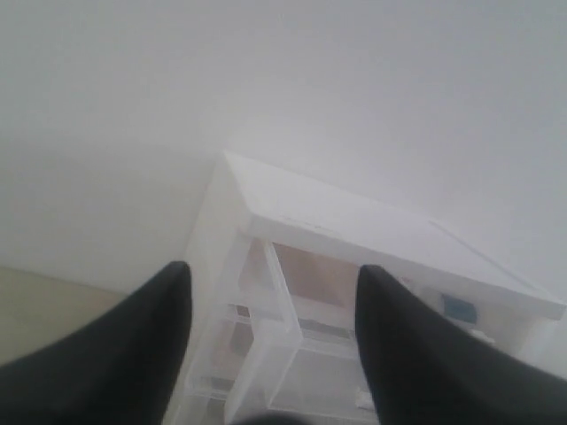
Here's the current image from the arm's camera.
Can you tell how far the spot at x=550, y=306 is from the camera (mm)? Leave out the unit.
431

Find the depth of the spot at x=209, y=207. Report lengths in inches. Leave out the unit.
20.8

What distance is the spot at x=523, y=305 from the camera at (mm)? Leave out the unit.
425

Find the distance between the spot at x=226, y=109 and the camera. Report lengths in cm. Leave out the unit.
54.6

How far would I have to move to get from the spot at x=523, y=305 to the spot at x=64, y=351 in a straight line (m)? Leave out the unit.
0.453

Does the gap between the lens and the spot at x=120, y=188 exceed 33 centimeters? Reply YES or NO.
YES

